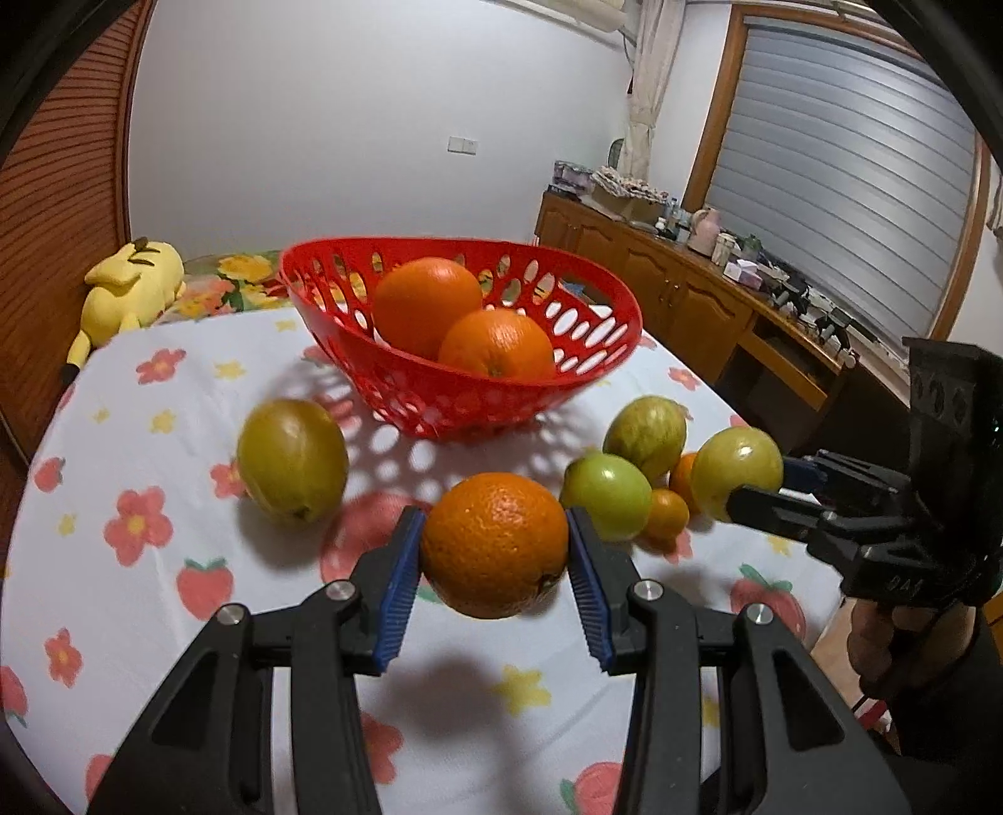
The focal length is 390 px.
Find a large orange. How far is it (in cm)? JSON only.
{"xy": [496, 533], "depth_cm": 10.1}
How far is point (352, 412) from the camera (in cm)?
26.0
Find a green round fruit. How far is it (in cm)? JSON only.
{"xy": [736, 456], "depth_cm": 15.4}
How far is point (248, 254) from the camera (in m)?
1.072
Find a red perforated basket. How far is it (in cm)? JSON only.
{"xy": [430, 400], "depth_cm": 18.6}
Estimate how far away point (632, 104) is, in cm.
158.2
